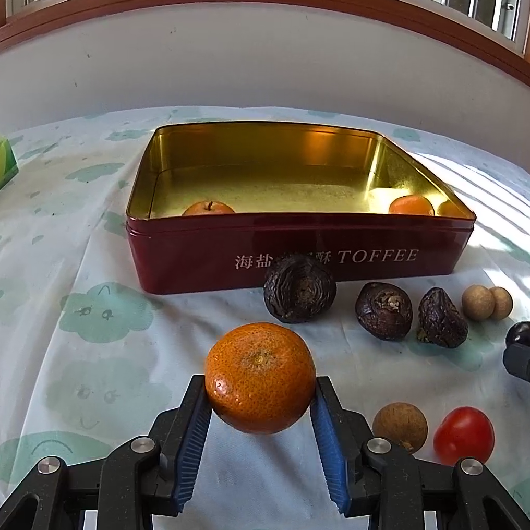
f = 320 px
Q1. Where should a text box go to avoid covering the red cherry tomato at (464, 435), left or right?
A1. left

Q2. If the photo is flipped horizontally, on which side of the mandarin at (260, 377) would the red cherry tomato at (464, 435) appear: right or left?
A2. left

